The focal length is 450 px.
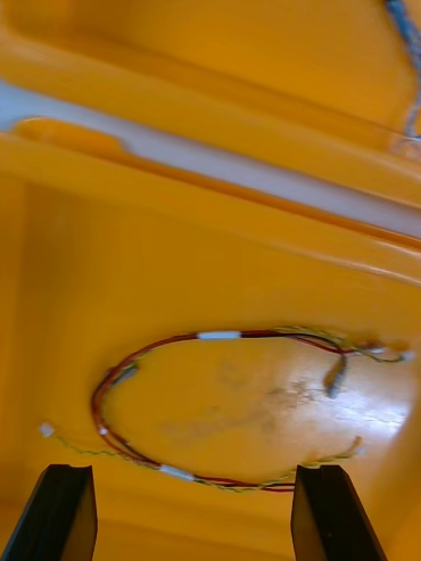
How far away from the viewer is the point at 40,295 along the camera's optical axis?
24.6 centimetres

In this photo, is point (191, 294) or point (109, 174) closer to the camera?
point (109, 174)

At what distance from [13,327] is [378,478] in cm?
26.3

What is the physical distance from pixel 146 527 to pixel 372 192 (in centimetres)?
30.3

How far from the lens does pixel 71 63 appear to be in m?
0.133

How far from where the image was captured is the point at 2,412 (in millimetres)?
285

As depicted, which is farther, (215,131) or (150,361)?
(150,361)

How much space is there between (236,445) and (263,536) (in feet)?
0.327

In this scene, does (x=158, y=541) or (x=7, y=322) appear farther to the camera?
(x=158, y=541)

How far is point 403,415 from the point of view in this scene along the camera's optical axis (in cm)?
29.1

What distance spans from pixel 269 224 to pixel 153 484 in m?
0.235

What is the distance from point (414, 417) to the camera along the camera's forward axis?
292mm

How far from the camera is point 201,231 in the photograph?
0.229 m

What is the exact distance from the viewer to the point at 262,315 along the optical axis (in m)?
0.253

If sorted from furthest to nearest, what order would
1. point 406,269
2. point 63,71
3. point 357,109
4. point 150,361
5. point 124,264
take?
point 150,361, point 124,264, point 357,109, point 406,269, point 63,71

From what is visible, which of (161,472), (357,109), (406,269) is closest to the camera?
(406,269)

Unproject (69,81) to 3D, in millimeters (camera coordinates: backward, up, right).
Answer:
(-135, 62, -44)

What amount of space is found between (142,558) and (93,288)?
0.212m

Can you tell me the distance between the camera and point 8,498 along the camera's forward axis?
0.324m

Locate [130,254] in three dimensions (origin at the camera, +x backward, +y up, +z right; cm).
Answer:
(-23.4, 1.4, -4.2)

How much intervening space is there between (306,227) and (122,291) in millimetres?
121

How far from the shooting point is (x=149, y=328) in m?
0.256

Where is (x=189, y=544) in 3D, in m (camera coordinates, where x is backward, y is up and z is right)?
(-0.344, -0.199, -0.016)
